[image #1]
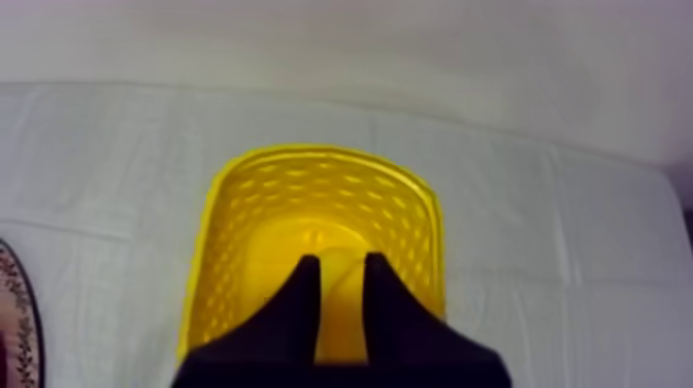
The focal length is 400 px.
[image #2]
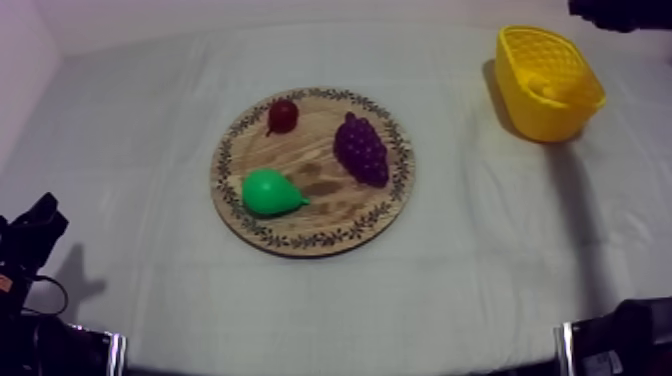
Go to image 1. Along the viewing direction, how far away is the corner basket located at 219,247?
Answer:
roughly 11.4 inches
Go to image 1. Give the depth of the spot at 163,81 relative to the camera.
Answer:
roughly 16.9 inches
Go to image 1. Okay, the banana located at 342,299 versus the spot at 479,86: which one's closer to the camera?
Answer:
the banana located at 342,299
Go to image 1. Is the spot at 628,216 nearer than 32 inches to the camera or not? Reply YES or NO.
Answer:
YES
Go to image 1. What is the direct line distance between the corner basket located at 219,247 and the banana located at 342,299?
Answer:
roughly 5.0 inches
